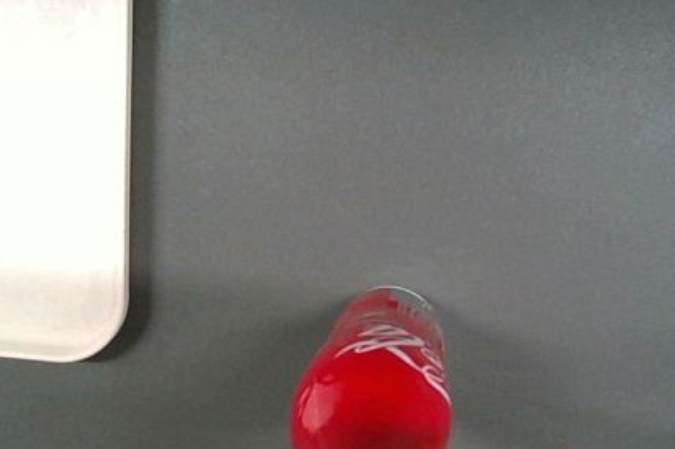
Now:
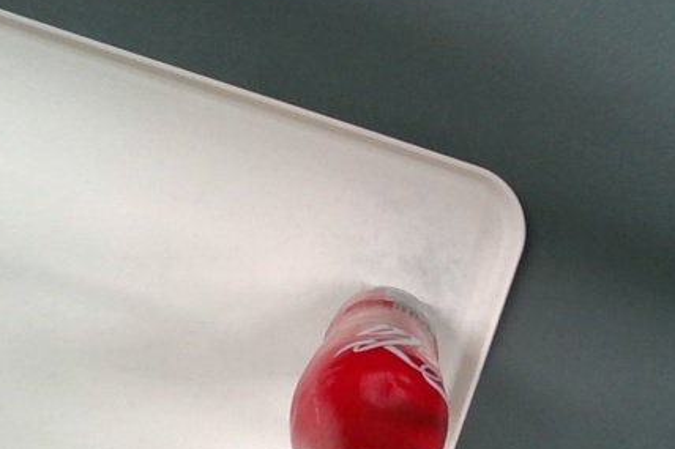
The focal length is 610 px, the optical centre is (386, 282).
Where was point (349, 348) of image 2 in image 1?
moved
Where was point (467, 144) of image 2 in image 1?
out of view
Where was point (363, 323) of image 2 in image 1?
moved
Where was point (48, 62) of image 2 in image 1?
out of view
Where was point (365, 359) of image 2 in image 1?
moved
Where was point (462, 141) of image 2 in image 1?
out of view
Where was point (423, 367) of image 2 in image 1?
moved
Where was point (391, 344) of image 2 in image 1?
moved
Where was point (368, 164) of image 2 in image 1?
out of view
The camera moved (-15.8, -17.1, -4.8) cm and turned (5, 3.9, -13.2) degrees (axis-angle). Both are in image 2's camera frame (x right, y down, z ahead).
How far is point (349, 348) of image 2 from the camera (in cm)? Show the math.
Same point in image 1: it moved, so can't triangulate
Depth by eye ≈ 19.2 cm
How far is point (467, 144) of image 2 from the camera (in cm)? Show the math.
Same point in image 1: out of view, so can't triangulate
Depth by eye ≈ 32.6 cm
